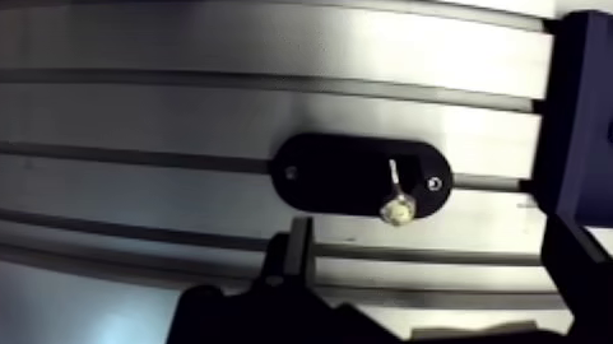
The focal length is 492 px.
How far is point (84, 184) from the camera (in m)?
0.286
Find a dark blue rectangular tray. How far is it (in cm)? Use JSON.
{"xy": [590, 81], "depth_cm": 24.4}
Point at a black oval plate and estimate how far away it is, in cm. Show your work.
Location: (322, 170)
Edge pixels: (268, 172), (452, 187)
Apparent size = sqrt((452 - 268)**2 + (187 - 172)**2) = 185 px
Physical size ~ 10.6 cm
Distance from the camera = focal length * physical size / apparent size = 492 * 10.6 / 185 = 28.2 cm
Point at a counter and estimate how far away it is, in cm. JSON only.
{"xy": [255, 42], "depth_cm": 26.7}
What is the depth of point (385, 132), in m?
0.281
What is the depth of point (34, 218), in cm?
29.5
